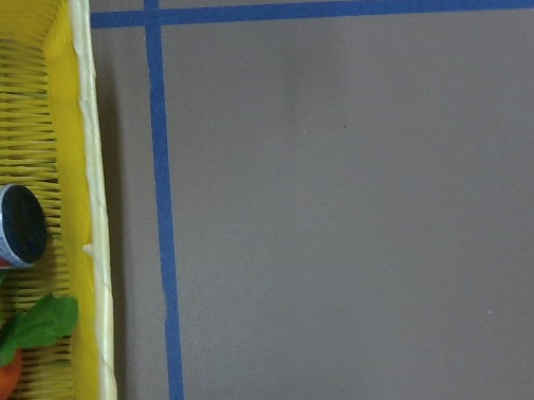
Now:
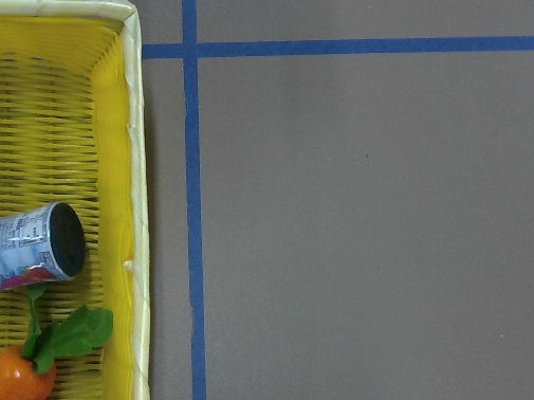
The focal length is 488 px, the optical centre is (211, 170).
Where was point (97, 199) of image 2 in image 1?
[57, 180]
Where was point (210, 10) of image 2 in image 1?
out of view
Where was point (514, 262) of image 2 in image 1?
[503, 234]
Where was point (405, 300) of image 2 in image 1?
[389, 276]
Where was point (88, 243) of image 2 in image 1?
[50, 228]
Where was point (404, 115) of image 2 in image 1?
[384, 81]
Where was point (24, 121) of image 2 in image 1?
out of view
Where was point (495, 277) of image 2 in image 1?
[483, 250]
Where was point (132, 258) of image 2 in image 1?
[91, 242]
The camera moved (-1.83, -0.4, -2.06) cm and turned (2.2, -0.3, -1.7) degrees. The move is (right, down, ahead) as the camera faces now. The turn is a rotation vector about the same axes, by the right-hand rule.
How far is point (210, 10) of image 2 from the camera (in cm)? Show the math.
Match in image 1: out of view, so can't triangulate
Depth: about 33.4 cm
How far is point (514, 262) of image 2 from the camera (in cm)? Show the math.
Match in image 1: (503, 234)
Lens distortion: small
Without the rotation = (503, 234) rotated by (-2.2, 0.3, 1.7) degrees = (506, 262)
Parallax in x = 506 - 514 = -8 px, too small to triangulate
Depth: about 35.0 cm
